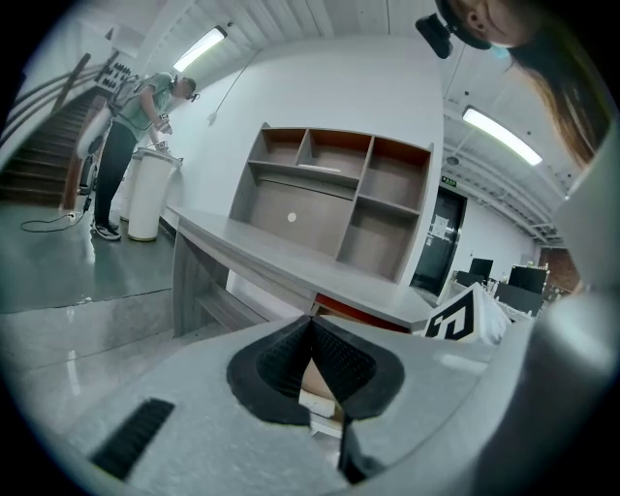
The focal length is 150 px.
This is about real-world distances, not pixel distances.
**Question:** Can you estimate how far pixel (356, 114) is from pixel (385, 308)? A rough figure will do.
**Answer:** roughly 37 inches

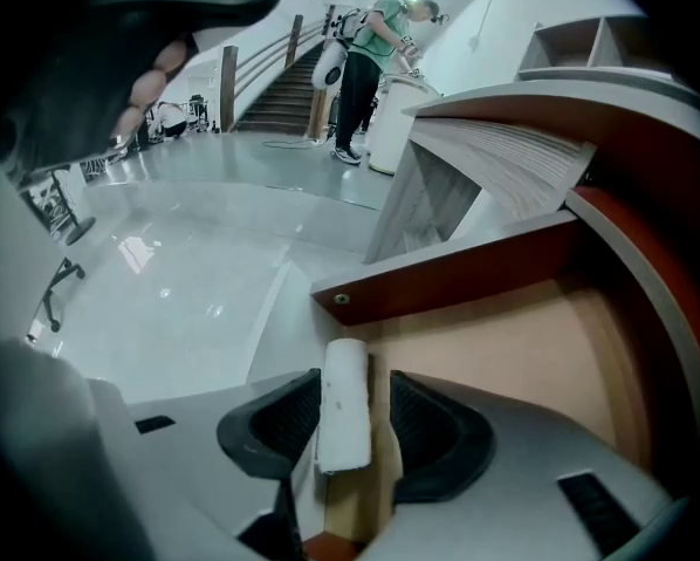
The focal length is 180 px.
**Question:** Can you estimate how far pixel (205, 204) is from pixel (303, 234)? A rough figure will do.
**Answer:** roughly 24 inches

